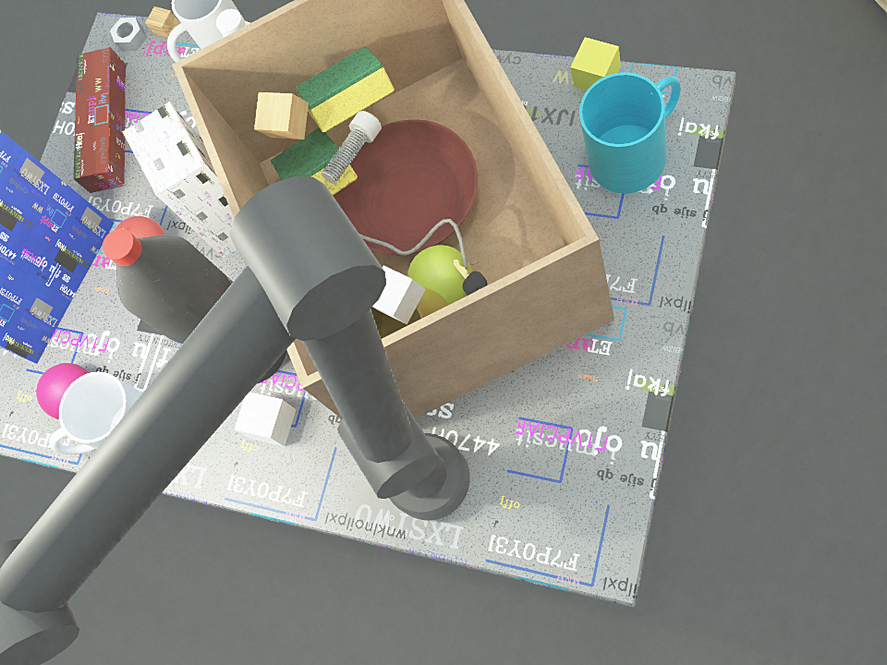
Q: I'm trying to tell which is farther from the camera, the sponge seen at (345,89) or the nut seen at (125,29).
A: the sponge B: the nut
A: B
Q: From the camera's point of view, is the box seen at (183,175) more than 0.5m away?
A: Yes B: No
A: A
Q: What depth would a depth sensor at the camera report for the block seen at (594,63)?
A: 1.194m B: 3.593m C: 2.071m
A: A
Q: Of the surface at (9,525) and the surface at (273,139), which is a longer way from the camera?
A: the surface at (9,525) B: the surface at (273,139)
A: A
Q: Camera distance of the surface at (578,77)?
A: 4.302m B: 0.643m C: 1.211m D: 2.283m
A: C
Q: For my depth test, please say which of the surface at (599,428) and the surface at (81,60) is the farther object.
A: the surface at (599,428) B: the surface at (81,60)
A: B
